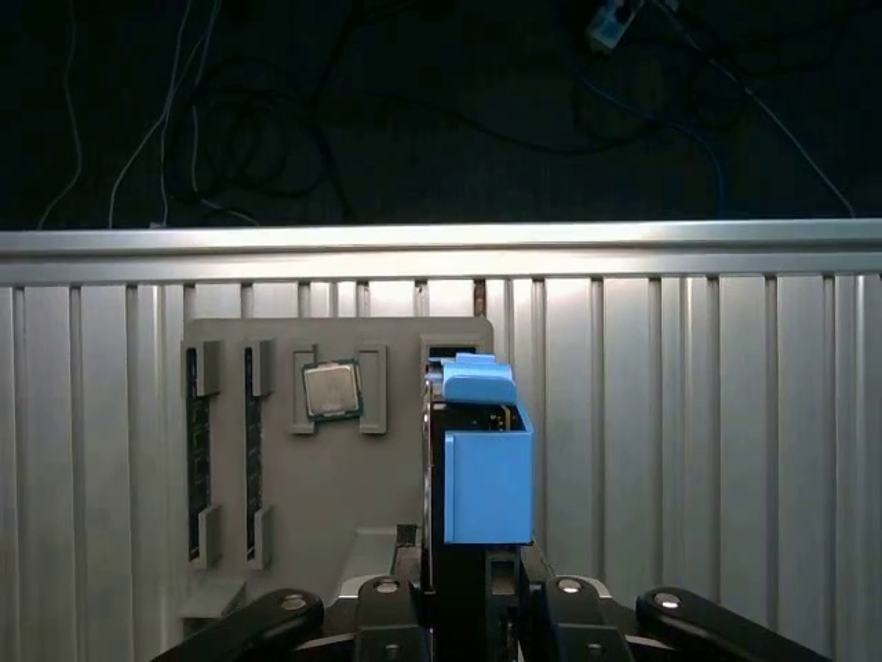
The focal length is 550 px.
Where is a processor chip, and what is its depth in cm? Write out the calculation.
Pixel: (332, 385)
Opposite edges: (330, 361), (335, 417)
Span in the image = √((335 - 330)² + (417 - 361)²) = 56 px
Real span ≈ 3.6 cm
Distance from the camera = focal length · real span / span in the image = 550 · 3.6 / 56 = 35.4 cm
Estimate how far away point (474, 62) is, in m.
1.189
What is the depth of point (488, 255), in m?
0.370
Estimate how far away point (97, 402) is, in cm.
37.2
